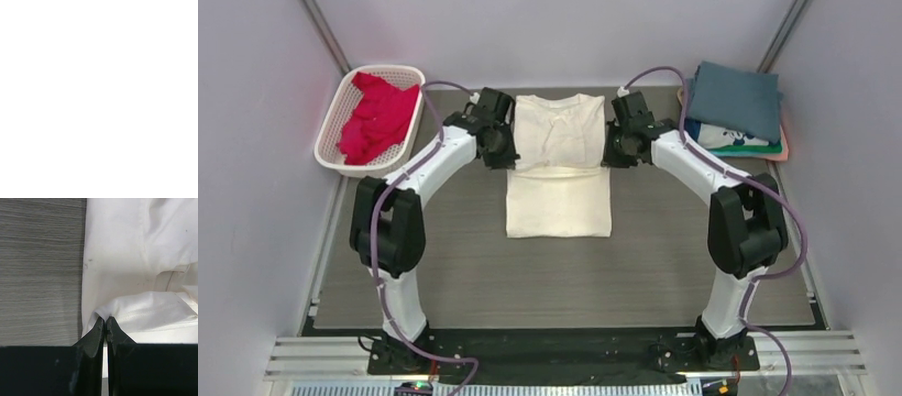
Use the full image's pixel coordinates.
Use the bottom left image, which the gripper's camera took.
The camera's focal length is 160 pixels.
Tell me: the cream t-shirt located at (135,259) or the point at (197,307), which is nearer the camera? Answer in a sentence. Comparing the cream t-shirt located at (135,259) with the point at (197,307), the nearer to the camera is the point at (197,307).
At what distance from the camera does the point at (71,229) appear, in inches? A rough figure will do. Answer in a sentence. The range from the camera to the point at (71,229) is 8 inches.
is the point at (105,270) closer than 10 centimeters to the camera No.
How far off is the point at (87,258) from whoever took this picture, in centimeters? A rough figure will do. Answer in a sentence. The z-distance from the camera to the point at (87,258) is 20 centimeters.
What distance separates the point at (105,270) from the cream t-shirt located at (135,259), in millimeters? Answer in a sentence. The vector from the point at (105,270) to the cream t-shirt located at (135,259) has a length of 42 millimeters.
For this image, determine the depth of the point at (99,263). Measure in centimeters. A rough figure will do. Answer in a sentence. The point at (99,263) sits 21 centimeters from the camera.
